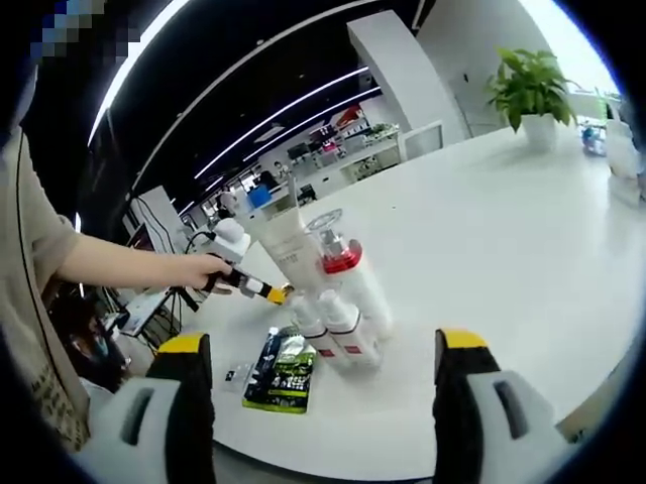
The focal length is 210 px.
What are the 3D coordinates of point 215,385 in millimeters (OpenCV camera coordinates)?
(-190, 261, 279)

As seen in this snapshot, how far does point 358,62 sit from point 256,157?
3.58 meters

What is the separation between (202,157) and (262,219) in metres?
2.93

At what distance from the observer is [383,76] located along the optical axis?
6.339ft

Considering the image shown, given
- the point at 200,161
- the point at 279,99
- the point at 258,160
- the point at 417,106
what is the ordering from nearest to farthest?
the point at 417,106, the point at 279,99, the point at 200,161, the point at 258,160

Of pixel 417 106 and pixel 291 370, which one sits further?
pixel 417 106

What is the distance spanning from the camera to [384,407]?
156 mm

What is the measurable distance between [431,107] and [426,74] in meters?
0.47

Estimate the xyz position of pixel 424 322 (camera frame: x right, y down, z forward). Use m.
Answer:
(0.128, 0.102, 0.227)

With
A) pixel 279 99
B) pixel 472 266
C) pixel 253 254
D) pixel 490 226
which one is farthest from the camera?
pixel 279 99

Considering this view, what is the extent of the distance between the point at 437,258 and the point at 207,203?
5.75m

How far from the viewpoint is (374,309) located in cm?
21.3

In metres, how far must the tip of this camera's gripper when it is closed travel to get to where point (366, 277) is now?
0.08

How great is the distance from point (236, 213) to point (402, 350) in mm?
3249

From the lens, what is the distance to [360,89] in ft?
14.96

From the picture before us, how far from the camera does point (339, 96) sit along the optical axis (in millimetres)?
4673

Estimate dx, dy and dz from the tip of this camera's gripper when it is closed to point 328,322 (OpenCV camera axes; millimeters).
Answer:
(-5, 17, 51)

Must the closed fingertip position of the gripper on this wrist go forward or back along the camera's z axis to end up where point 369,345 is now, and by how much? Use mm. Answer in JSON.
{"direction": "forward", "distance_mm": 62}

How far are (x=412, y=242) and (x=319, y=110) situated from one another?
5.68m

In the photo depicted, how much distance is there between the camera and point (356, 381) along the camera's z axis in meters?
0.20

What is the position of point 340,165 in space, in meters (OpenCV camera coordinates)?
(0.236, -0.925, 2.503)

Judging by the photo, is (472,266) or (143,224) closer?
(472,266)

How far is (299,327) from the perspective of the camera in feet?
0.63

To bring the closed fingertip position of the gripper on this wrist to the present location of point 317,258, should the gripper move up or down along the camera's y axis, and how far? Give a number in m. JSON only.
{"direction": "up", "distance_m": 0.037}

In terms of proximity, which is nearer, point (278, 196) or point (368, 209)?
point (368, 209)

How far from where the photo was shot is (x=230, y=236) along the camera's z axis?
1.194 feet

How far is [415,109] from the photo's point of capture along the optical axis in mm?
2049
